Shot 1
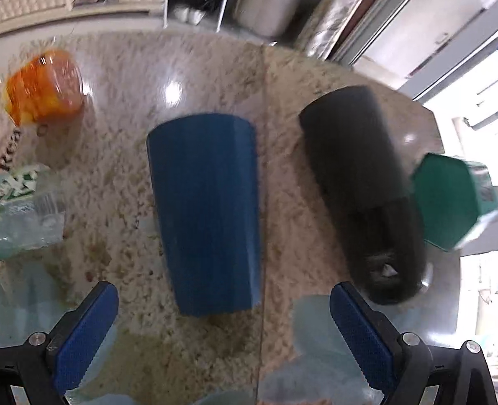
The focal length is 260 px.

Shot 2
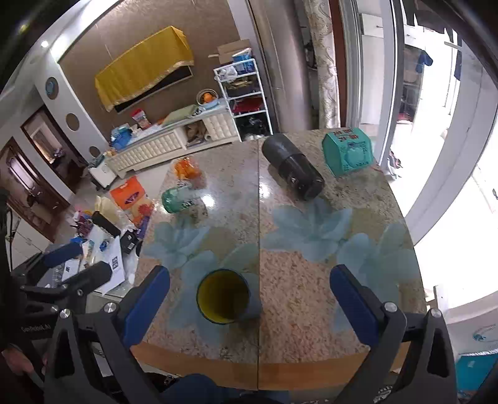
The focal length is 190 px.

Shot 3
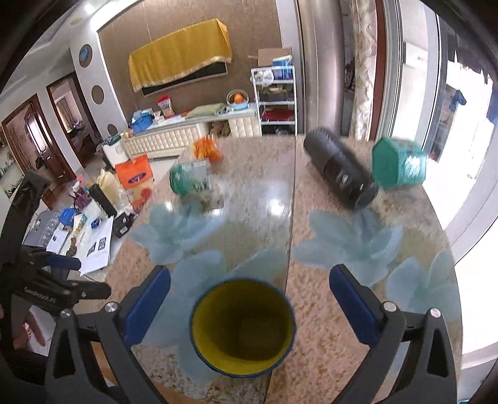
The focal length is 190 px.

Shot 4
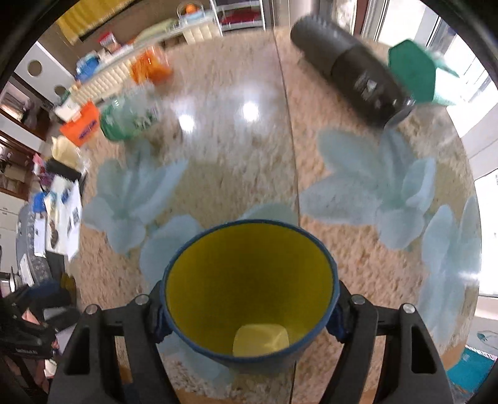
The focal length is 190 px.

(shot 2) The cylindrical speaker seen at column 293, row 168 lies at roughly 38.0 cm from the camera.
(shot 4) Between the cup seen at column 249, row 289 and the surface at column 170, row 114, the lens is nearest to the cup seen at column 249, row 289.
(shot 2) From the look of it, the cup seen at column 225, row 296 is 30.5 cm from the camera.
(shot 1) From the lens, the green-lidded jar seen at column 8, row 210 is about 11.4 cm away.
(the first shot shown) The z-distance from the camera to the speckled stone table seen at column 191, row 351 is 16.4 cm.
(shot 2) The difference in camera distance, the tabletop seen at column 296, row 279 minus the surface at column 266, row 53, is -76.5 cm.
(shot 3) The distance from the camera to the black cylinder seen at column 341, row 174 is 28.0 cm.
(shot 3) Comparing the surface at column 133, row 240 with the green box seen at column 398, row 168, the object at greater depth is the surface at column 133, row 240.
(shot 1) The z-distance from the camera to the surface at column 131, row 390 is 14.3 cm.
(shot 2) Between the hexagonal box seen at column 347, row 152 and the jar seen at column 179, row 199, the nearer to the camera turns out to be the hexagonal box.
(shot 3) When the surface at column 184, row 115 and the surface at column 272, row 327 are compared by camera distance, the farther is the surface at column 184, row 115.
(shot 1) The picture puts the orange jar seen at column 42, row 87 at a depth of 14.4 cm.
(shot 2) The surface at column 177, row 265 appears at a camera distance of 39.6 cm.
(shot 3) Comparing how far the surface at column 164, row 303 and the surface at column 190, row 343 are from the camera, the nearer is the surface at column 190, row 343.
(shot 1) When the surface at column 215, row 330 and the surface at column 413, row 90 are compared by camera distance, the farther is the surface at column 413, row 90.
